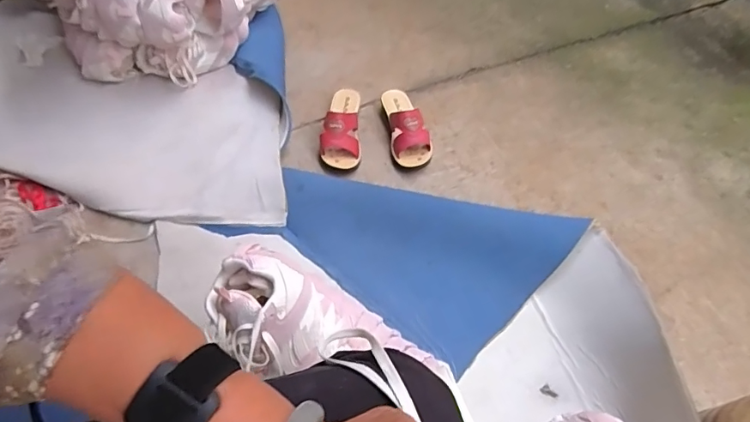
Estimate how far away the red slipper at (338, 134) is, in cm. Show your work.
Edge pixels: (341, 89), (341, 170)
Real size parallel to the image plane ~ 17.3 cm
Apparent size = 170 - 89 = 81 px
Focal length ~ 490 px
Depth = focal length * real size / apparent size = 490 * 17.3 / 81 = 104.7 cm
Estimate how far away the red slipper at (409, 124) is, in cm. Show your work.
Edge pixels: (399, 89), (414, 168)
Real size parallel to the image plane ~ 17.1 cm
Apparent size = sqrt((414 - 399)**2 + (168 - 89)**2) = 80 px
Depth = focal length * real size / apparent size = 490 * 17.1 / 80 = 104.7 cm
